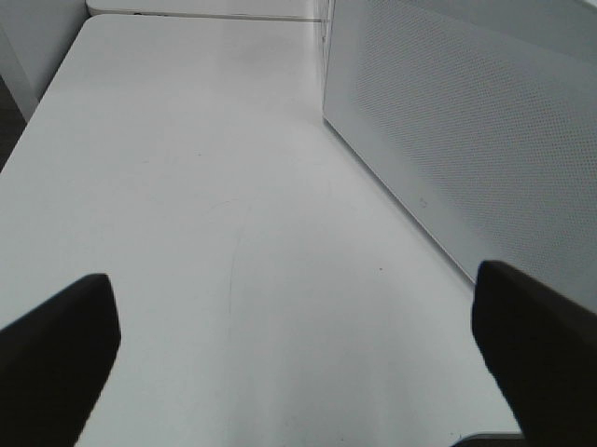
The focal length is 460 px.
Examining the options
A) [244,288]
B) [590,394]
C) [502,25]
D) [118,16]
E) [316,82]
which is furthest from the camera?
[118,16]

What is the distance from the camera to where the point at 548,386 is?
9.3 cm

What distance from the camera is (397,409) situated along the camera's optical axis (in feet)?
1.147

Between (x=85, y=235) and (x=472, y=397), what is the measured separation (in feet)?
1.211

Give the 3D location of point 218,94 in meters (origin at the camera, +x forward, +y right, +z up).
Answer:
(0.597, -0.101, 0.141)

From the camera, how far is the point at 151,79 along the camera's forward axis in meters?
0.612

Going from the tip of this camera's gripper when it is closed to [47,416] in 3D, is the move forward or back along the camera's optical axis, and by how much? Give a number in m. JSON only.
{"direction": "back", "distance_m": 0.032}

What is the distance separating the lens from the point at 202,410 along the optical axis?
34.5cm

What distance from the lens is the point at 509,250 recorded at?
0.359m

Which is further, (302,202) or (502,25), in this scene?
(302,202)

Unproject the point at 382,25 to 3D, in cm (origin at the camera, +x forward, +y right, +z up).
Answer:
(40.4, 7.5, 15.5)

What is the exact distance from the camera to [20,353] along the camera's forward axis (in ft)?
0.268

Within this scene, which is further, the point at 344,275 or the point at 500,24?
the point at 344,275

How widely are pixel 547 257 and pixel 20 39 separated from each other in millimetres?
601

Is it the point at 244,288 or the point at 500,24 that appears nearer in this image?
the point at 500,24

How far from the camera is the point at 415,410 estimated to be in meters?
0.350

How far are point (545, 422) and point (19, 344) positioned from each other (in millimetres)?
103

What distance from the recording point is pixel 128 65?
2.073 feet

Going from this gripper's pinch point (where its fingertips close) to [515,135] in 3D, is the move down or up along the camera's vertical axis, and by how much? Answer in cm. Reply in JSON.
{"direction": "up", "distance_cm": 7.8}

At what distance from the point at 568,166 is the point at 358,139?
24.8cm

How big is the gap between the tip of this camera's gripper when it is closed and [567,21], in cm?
24.1

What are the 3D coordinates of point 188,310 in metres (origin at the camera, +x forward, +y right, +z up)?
(0.397, -0.093, -0.093)

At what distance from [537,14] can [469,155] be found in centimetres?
11.7

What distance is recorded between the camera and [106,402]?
0.346 metres

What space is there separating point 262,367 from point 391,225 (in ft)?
0.622

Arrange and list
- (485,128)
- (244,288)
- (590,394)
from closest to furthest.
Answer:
1. (590,394)
2. (485,128)
3. (244,288)

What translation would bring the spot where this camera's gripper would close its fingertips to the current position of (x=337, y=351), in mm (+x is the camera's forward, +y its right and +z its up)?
(256, 33, -90)
